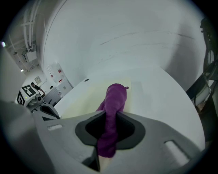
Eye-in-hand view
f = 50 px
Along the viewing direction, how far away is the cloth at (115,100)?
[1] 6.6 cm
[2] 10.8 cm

2

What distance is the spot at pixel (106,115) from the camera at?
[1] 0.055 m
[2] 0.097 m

2

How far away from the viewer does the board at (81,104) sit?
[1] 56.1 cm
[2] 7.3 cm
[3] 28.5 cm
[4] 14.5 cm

3

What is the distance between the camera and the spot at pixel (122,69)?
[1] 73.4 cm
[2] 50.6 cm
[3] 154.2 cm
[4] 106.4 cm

2

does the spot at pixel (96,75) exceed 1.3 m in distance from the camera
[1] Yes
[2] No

2

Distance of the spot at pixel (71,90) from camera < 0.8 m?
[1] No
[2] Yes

2

